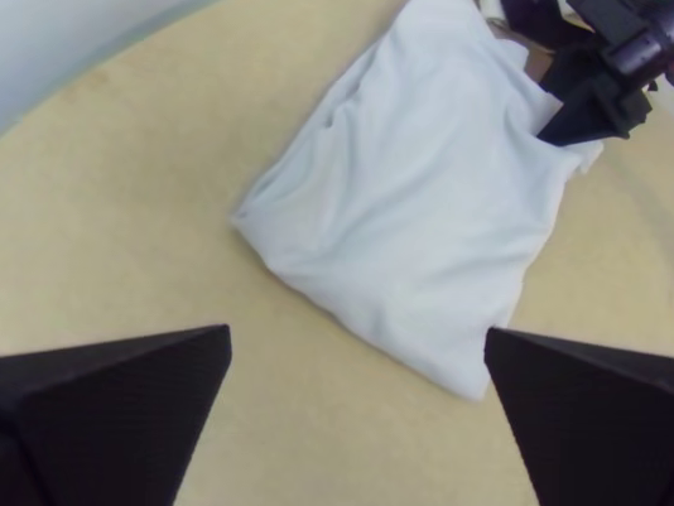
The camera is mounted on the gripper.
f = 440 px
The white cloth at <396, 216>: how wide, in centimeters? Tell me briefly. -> Width-wise, the white cloth at <396, 216> comes in at 20.4 centimeters.
